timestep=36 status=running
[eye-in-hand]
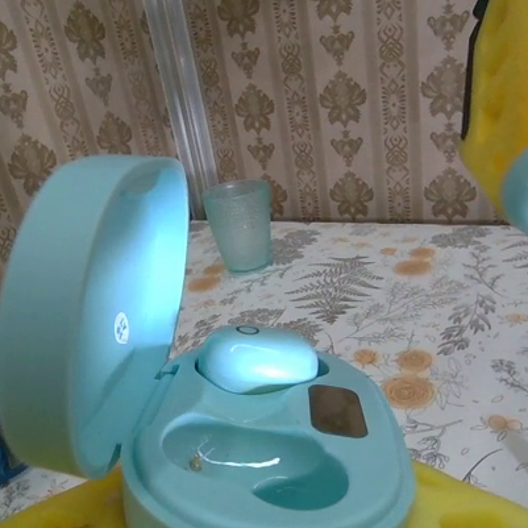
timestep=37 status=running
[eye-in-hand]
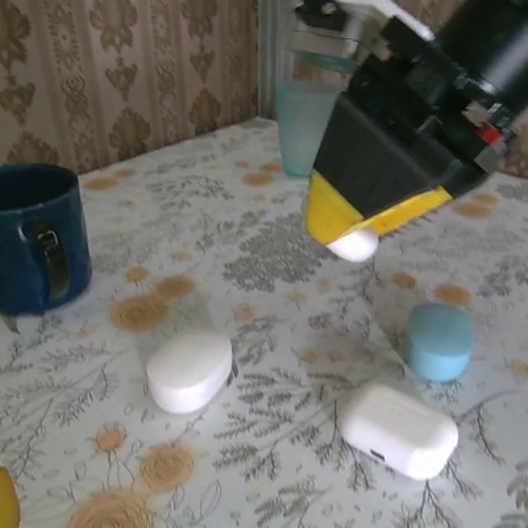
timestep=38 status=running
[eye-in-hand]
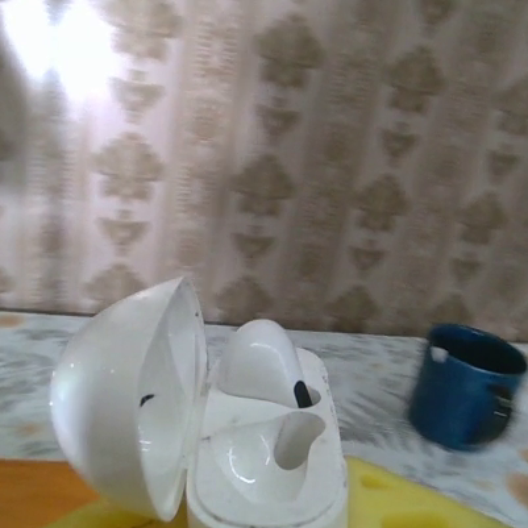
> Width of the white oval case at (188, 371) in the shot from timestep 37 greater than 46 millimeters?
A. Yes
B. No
A
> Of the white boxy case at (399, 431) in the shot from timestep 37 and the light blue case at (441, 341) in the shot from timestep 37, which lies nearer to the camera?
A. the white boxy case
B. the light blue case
A
